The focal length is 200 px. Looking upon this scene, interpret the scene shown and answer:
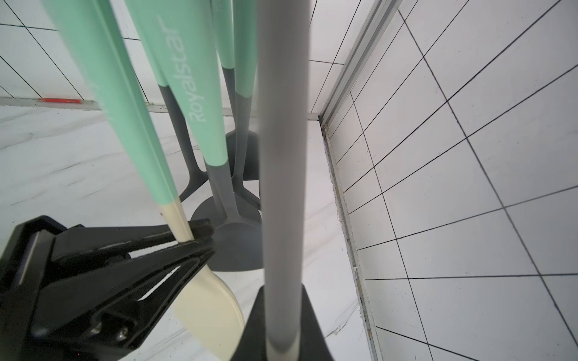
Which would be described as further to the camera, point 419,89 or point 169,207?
point 419,89

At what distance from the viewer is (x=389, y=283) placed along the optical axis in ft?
1.217

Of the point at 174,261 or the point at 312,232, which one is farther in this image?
the point at 312,232

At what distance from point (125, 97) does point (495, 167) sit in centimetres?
31.7

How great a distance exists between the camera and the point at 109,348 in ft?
0.392

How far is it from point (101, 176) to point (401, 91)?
0.568m

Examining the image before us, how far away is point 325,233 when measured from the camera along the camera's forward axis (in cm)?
42.8

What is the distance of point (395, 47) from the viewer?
353mm

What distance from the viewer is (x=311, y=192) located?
46.1 centimetres

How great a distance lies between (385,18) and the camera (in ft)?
1.172

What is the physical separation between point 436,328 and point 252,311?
1.093 ft

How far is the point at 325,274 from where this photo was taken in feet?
1.292

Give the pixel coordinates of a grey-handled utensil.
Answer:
(281, 124)

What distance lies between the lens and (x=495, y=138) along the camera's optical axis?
0.216 meters

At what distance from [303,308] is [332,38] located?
0.463 meters

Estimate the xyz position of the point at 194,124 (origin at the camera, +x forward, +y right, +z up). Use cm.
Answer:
(8.2, -3.5, 2.1)

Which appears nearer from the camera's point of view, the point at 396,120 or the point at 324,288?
the point at 396,120

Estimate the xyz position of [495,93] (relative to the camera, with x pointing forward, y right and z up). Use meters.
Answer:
(0.214, 0.229, 0.087)
